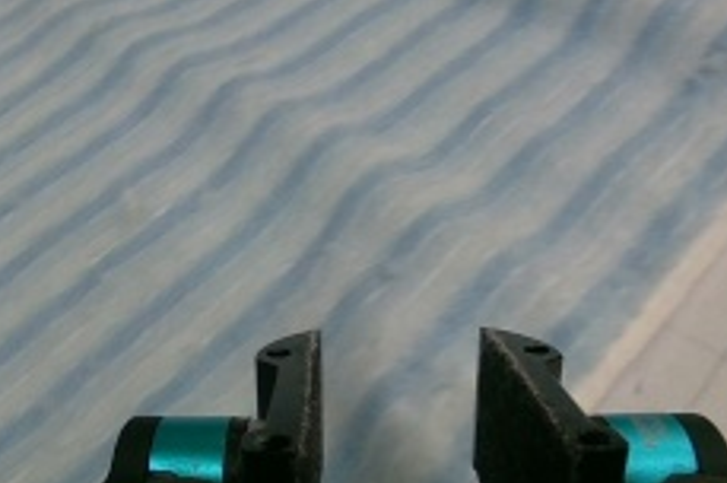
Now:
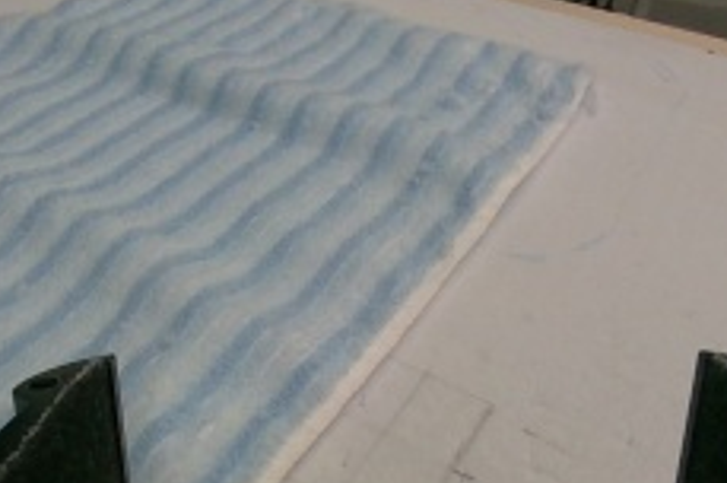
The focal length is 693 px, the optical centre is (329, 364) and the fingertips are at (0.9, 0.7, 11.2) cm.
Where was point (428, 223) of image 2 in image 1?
[716, 140]
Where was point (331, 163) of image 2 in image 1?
[581, 51]
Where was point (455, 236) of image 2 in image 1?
out of view
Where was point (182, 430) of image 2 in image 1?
[414, 396]
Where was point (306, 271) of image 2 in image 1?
[556, 194]
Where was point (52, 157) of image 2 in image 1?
[234, 30]
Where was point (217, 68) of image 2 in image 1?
out of view
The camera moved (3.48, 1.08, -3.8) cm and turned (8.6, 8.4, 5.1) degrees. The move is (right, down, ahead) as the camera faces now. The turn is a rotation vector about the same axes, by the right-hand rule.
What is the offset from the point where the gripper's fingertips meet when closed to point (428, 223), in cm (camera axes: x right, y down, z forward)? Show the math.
Same point in image 1: (716, 140)
Lens distortion: small
Without the rotation = (716, 140) rotated by (-8.6, -8.4, -5.1) degrees = (566, 235)
Shift in x = 566 − 428 = 138 px
Pixels from centre = 566 − 329 = 237 px
Depth = (focal length × move right − pixels from centre × move ahead) ÷ shift = (693 × 3.48 − 237 × (-3.8)) ÷ 138 = (2411.64 − (-900.6)) ÷ 138 = 3312.24 ÷ 138 = 24.0 cm
Right of the camera = (x − centre x) × depth ÷ focal length = (428 − 329) × 24.0 ÷ 693 = 3.4 cm
Down from the camera = (y − centre y) × depth ÷ focal length = (223 − 364) × 24.0 ÷ 693 = -4.9 cm
Offset = (right, down, depth) − fingertips = (3.4, -4.9, 24.0) − (0.9, 0.7, 11.2) = (2.5, -5.6, 12.8) cm
If I closed now, would that point be between the fingertips? no
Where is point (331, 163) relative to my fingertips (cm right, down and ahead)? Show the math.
Same point in image 1: (581, 51)
Lens distortion: small
Without the rotation = (581, 51) rotated by (-8.6, -8.4, -5.1) degrees = (439, 163)
Shift in x = 439 − 331 = 108 px
Pixels from centre = 439 − 329 = 110 px
Depth = (focal length × move right − pixels from centre × move ahead) ÷ shift = (693 × 3.48 − 110 × (-3.8)) ÷ 108 = (2411.64 − (-418)) ÷ 108 = 2829.64 ÷ 108 = 26.2 cm
Right of the camera = (x − centre x) × depth ÷ focal length = (331 − 329) × 26.2 ÷ 693 = 0.1 cm
Down from the camera = (y − centre y) × depth ÷ focal length = (163 − 364) × 26.2 ÷ 693 = -7.6 cm
Offset = (right, down, depth) − fingertips = (0.1, -7.6, 26.2) − (0.9, 0.7, 11.2) = (-0.8, -8.3, 15.0) cm
If I closed now, would that point be between the fingertips? no
